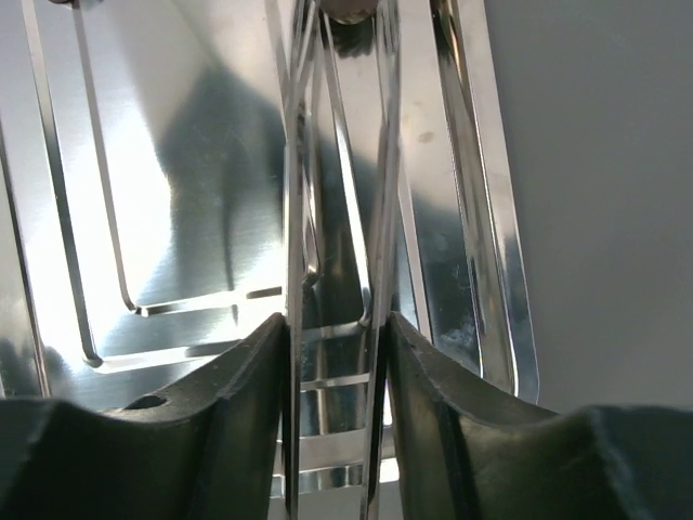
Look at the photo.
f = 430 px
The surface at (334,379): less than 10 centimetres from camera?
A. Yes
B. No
B. No
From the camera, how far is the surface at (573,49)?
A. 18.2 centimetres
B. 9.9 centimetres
A. 18.2 centimetres
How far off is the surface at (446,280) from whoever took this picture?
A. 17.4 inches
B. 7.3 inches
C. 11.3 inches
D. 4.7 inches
B. 7.3 inches
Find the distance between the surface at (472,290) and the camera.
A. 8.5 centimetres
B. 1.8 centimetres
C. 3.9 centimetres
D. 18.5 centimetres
D. 18.5 centimetres
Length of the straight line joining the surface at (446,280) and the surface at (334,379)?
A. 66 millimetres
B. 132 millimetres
A. 66 millimetres
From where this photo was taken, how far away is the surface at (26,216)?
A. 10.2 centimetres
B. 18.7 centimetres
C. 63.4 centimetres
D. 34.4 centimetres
B. 18.7 centimetres
